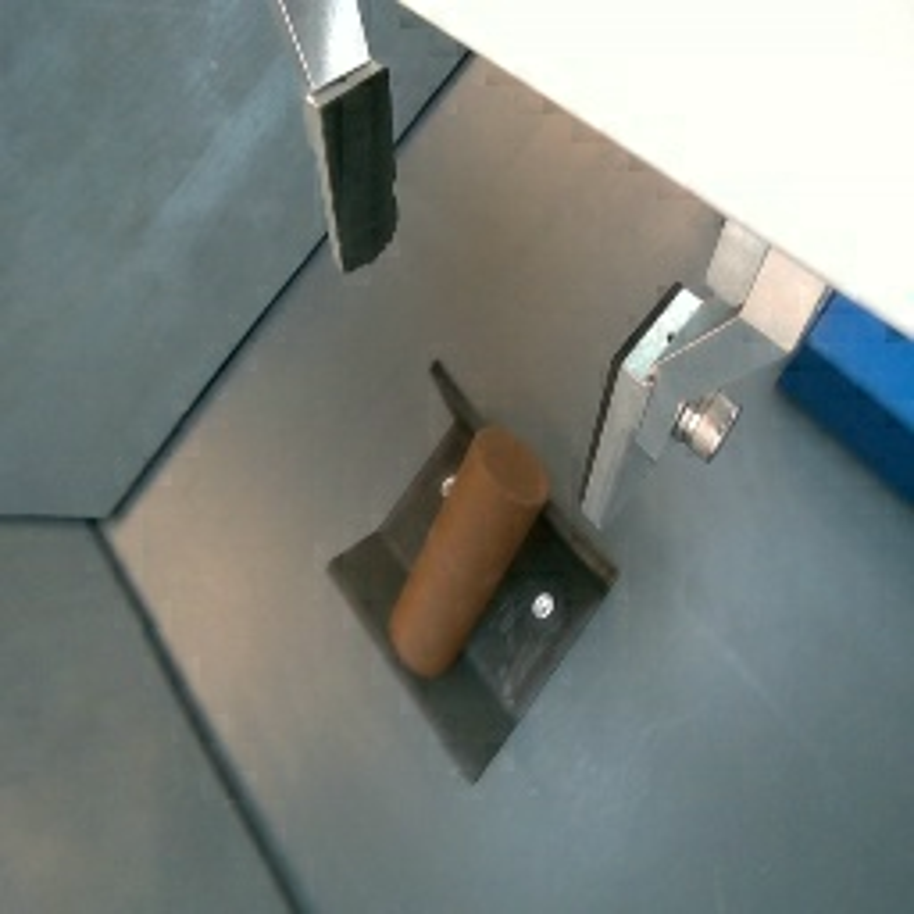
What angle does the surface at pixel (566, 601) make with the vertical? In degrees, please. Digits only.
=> 89
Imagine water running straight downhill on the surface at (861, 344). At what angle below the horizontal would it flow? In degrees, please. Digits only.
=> 0
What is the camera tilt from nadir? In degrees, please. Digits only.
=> 18
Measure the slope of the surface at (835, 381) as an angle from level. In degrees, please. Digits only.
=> 90
